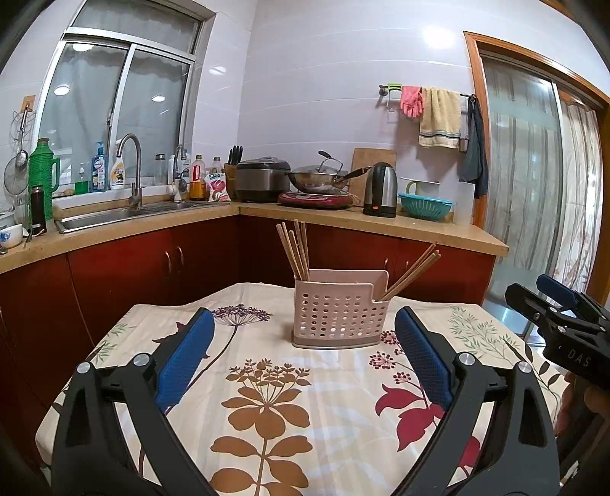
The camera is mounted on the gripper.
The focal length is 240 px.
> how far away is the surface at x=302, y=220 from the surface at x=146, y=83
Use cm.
About 141.8cm.
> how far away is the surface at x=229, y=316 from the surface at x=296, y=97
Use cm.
About 148.3cm.
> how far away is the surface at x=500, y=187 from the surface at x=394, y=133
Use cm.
About 83.2cm.
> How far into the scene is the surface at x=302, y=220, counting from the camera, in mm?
About 916mm.
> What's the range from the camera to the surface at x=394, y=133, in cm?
About 118.5cm.
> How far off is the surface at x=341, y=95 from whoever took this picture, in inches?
About 49.6in.
